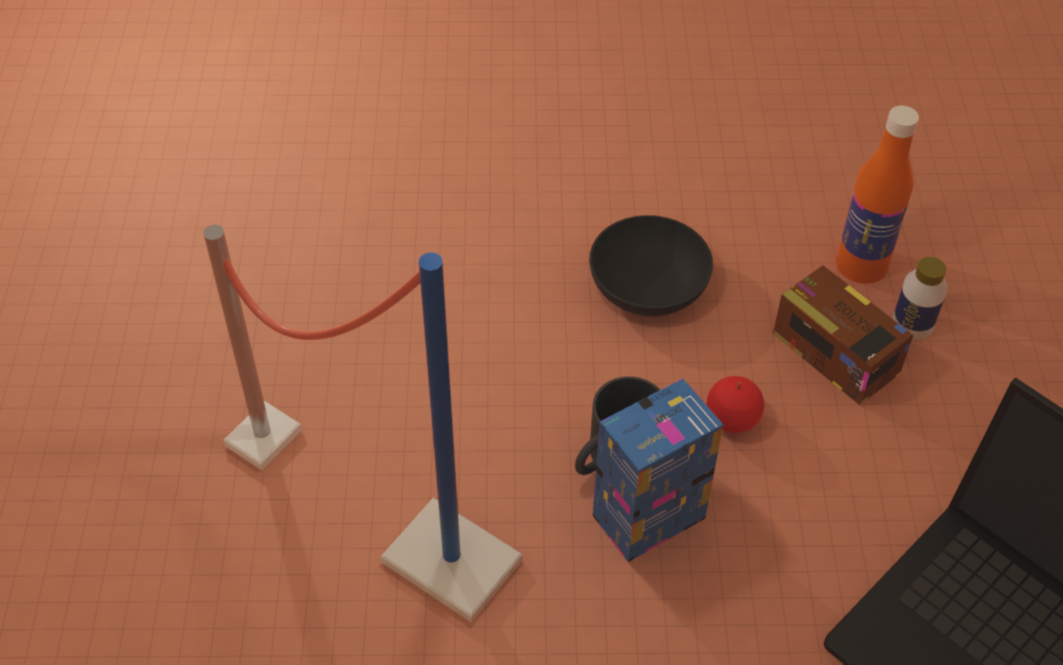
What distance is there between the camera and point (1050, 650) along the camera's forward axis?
1348mm

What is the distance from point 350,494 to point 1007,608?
2.141 ft

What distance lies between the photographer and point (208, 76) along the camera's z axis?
1855mm

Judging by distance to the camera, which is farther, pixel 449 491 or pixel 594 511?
pixel 594 511

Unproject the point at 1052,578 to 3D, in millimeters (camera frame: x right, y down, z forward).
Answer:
(503, 237, 1390)

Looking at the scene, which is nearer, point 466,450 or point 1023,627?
point 1023,627

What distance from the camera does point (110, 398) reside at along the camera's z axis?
153.6cm

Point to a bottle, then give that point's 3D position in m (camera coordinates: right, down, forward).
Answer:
[879, 203], at (0.372, -0.138, 1.543)

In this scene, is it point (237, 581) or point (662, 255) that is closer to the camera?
point (237, 581)

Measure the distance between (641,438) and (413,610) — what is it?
0.283 m

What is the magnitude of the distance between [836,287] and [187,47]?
91.1 cm

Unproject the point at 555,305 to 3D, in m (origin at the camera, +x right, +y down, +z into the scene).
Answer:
(0.027, -0.030, 1.621)

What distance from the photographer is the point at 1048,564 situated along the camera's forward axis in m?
1.385

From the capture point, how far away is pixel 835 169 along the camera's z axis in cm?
175.7

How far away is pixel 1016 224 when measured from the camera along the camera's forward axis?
1.703m

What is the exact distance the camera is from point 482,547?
140.9 cm

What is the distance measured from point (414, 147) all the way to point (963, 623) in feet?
2.804

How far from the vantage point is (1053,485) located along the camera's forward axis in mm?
1331
